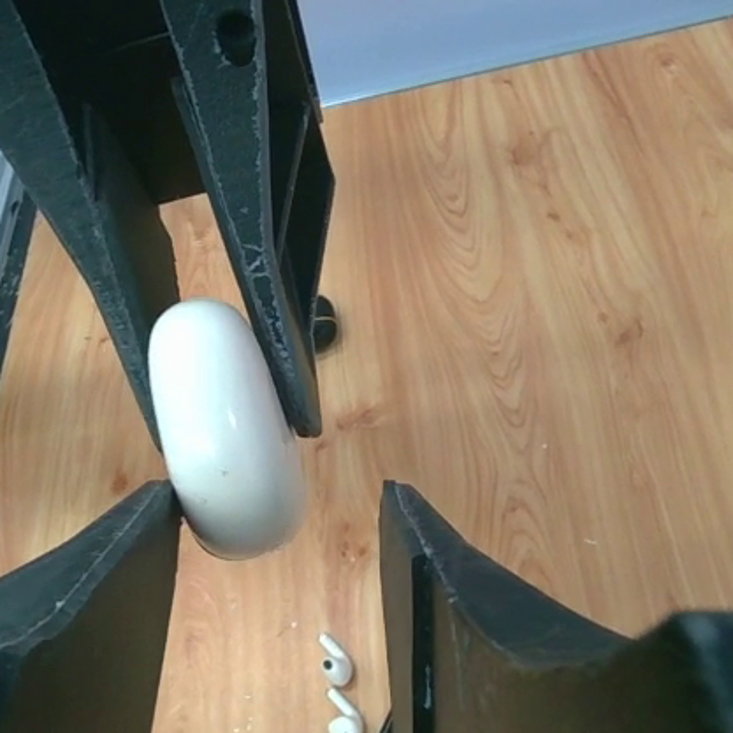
max dimension of the case (inches):
2
grip width for the case (inches):
1
the case depth estimate (inches):
5
